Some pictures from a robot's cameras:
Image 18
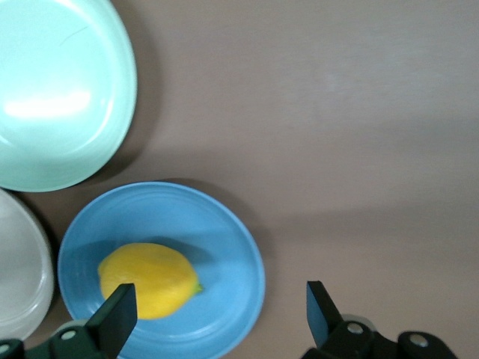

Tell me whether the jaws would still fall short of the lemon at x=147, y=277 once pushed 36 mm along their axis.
yes
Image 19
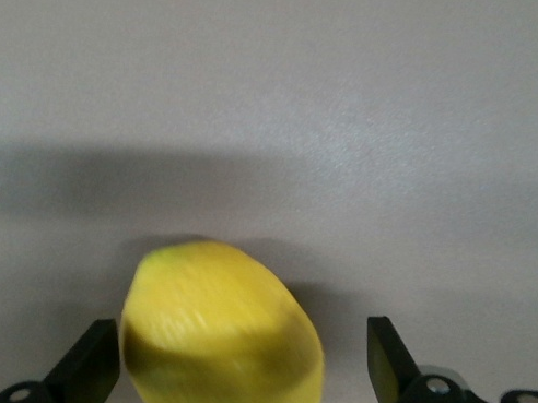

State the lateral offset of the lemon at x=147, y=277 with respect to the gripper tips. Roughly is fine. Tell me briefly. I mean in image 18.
67 mm to the left.
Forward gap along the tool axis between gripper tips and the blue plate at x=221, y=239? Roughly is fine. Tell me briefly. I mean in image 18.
Approx. 112 mm.
